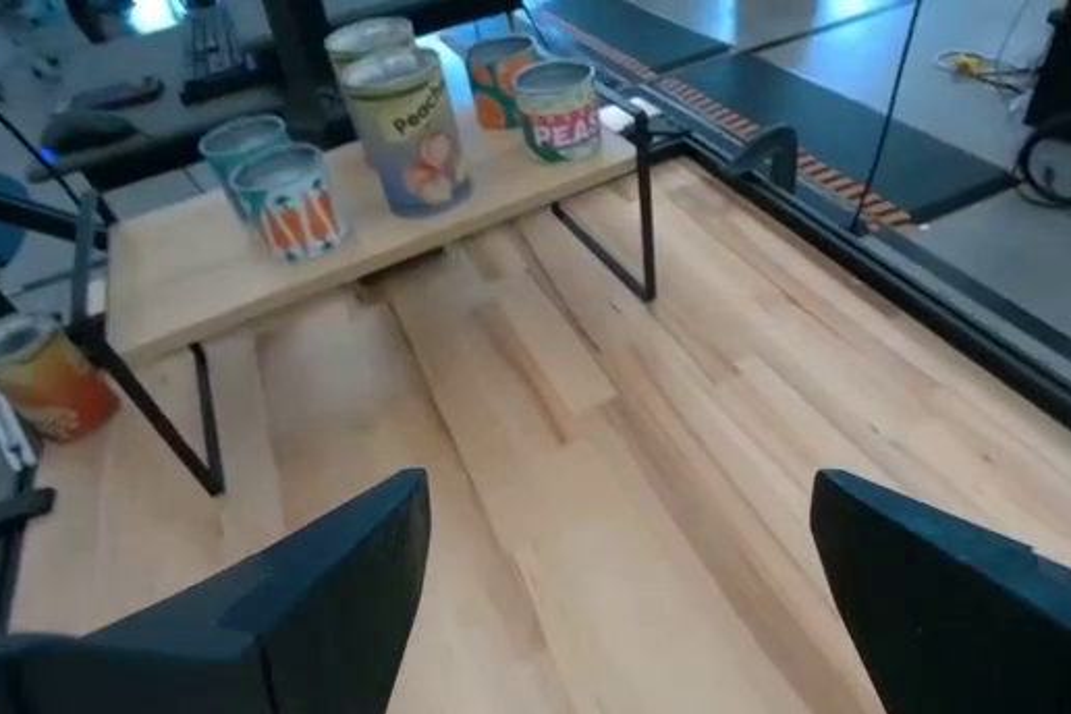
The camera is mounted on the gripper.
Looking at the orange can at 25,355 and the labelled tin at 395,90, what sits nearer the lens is the labelled tin.
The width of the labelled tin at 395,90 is 6.6 cm.
